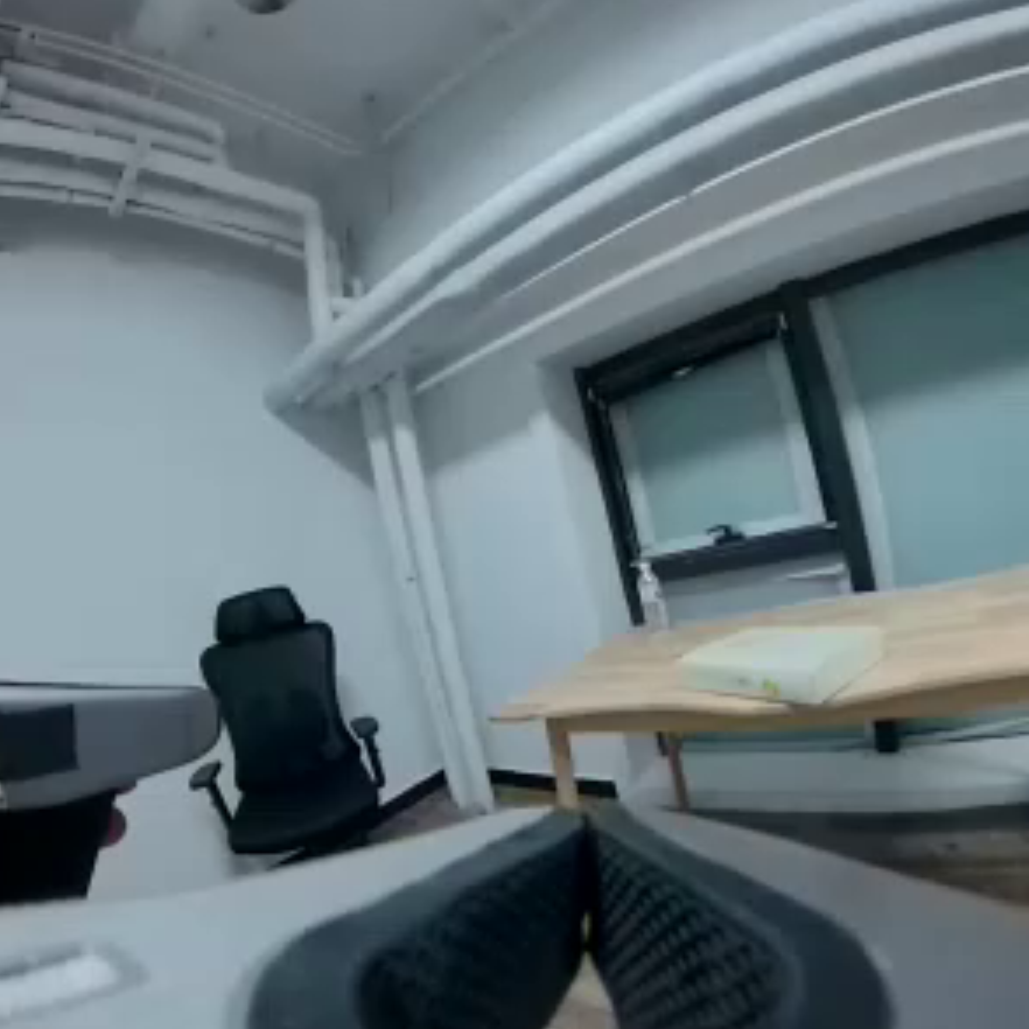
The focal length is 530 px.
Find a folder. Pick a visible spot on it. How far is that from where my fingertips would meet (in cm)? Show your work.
Where the fingertips would meet: at (552, 797), depth ≈ 10.7 cm
Folder: at (778, 670), depth ≈ 85.2 cm
Ahead = object depth - fingertip depth = 85.2 - 10.7 = 74.5 cm
Right of the fingertips ≈ 33.3 cm
Down from the fingertips ≈ 15.2 cm
Straight-line distance = √(ahead² + right² + down²) = √(74.5² + 33.3² + 15.2²) = 83.0 cm
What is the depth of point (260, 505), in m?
2.071
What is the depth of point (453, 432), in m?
2.277
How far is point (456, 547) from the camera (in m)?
2.346
